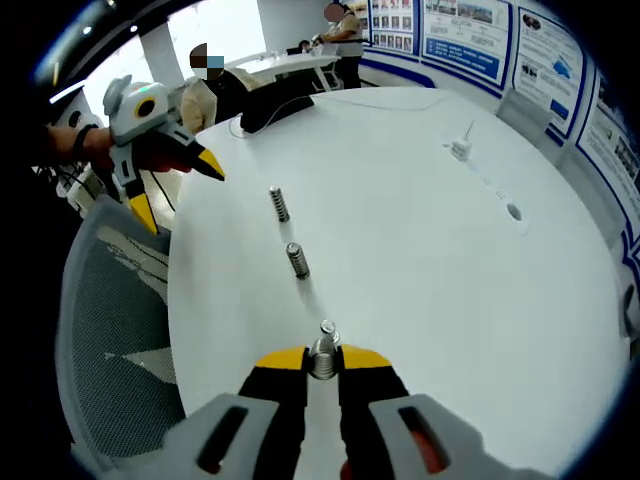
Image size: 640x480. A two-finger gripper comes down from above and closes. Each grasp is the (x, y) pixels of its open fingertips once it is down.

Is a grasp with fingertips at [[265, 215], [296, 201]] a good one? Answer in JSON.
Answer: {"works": true}

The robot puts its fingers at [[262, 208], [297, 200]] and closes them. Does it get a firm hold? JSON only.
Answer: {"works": true}

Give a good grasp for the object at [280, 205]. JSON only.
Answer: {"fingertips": [[268, 208], [291, 203]]}

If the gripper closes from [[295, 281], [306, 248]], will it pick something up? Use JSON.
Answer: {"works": true}

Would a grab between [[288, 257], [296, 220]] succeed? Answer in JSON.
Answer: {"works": false, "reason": "finger_hits_object"}

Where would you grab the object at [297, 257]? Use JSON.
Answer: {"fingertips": [[283, 263], [315, 263]]}

